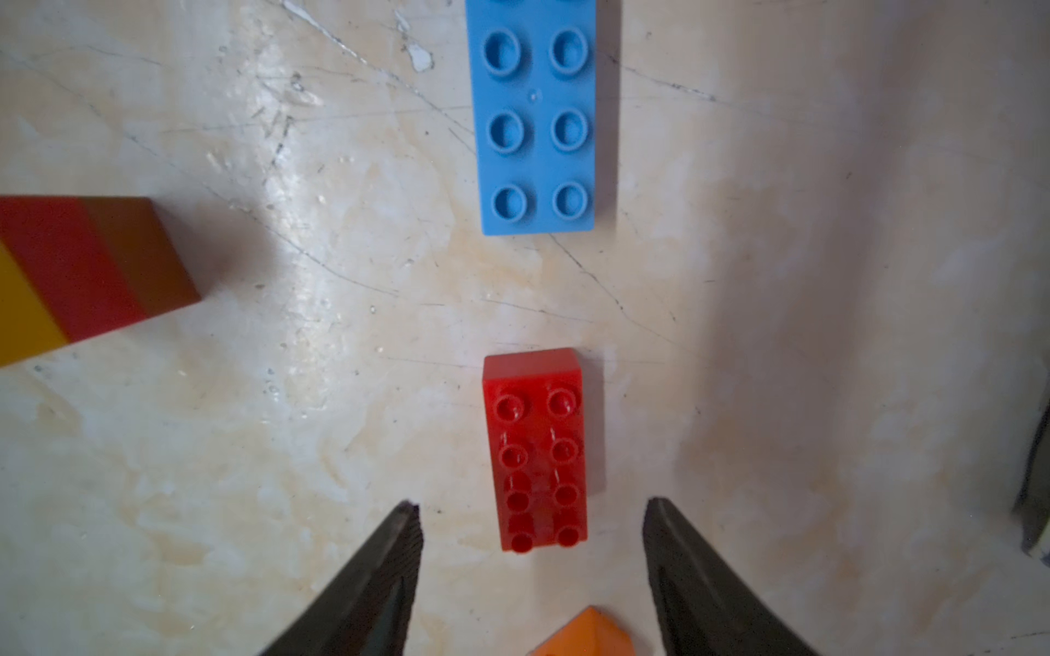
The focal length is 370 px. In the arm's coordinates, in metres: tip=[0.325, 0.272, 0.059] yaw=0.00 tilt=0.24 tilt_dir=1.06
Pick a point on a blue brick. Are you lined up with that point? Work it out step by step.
Blue brick: pixel (530, 39)
Going straight down, the gripper lands at: (520, 464)
Error right in the image ≈ 0.003 m
Error up in the image ≈ 0.116 m
Image right, in the arm's axes = (cos(yaw), sin(yaw)) = (cos(0.00), sin(0.00)) = (1.000, 0.000)
Image up, in the arm's axes = (-sin(yaw), cos(yaw)) = (0.000, 1.000)
Move = error right * image right + error up * image up = 0.003 * (1.000, 0.000) + 0.116 * (0.000, 1.000) = (0.003, 0.116) m
New position = tip + move = (0.325, 0.272) + (0.003, 0.116) = (0.328, 0.388) m
Distance to move = sqrt(0.003^2 + 0.116^2) = 0.116 m
Lined up (within 0.02 m)? 0.116 >= 0.02, so no
